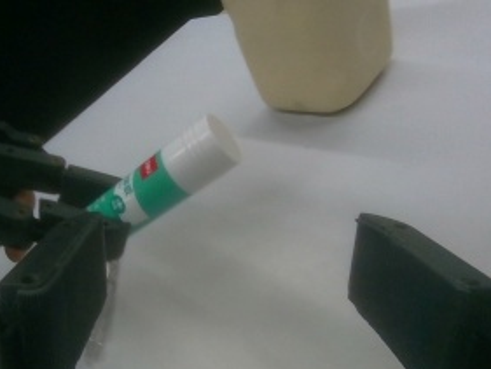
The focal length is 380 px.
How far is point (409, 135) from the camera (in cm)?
23.0
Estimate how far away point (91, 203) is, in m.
0.189
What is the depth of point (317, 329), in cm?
17.3
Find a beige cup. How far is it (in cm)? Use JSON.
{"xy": [315, 42], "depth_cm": 23.4}
